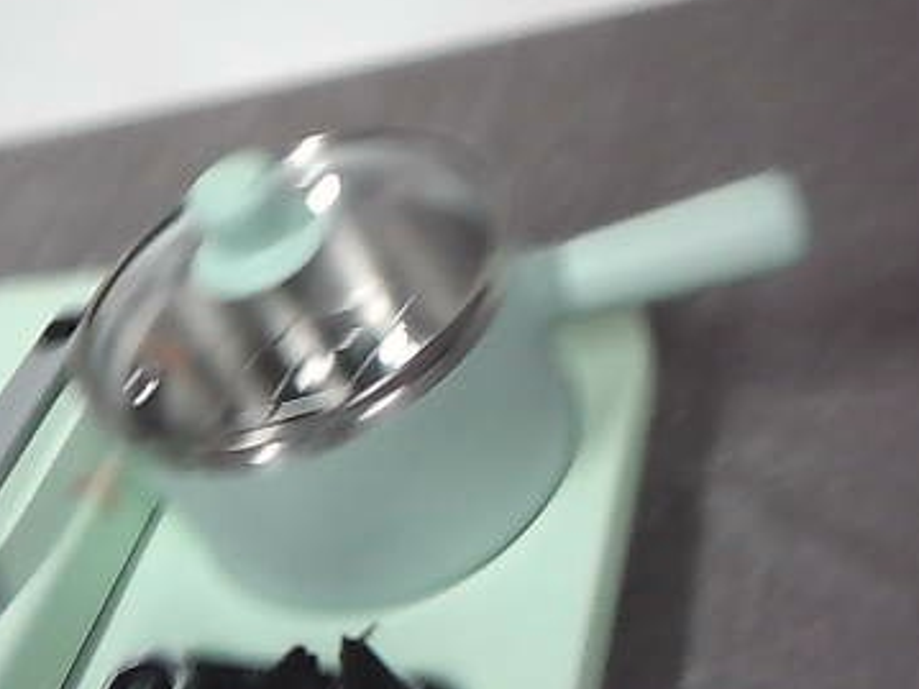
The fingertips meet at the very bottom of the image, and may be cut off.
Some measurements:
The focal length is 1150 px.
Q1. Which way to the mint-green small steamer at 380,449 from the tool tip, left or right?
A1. In this image, the mint-green small steamer at 380,449 sits on the gripper's right.

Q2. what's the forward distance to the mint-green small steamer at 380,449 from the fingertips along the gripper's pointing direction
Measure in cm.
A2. Measured along the approach axis, the fingertips are short of the mint-green small steamer at 380,449 by 20.9cm.

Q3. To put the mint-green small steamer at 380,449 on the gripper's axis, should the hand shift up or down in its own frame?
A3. For pointing at the mint-green small steamer at 380,449, the required vertical shift in the gripper's frame is down.

